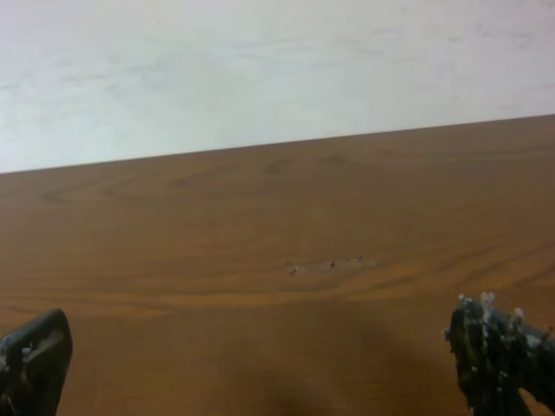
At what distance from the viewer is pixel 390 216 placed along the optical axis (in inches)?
16.66

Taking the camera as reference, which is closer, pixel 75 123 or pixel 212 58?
pixel 212 58

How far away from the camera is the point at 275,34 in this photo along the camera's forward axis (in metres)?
0.533

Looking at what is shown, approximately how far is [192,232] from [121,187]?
0.178 meters

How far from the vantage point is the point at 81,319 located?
327mm

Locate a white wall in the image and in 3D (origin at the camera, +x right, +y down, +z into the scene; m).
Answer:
(231, 69), at (-0.069, -0.207, 0.557)

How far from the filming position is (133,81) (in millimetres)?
558

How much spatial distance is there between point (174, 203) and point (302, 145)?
23.3 cm

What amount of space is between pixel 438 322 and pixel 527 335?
243mm

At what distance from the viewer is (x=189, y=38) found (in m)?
0.530

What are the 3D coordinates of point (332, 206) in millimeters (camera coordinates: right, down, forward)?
(64, -2, 451)

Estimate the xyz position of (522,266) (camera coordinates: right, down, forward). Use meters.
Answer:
(0.215, 0.051, 0.343)

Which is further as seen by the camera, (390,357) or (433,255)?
(433,255)

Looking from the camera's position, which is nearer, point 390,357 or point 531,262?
point 390,357

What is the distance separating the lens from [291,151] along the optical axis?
0.587 m

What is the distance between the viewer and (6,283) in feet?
1.226

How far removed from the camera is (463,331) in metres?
0.092

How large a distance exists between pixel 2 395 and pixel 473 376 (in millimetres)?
100
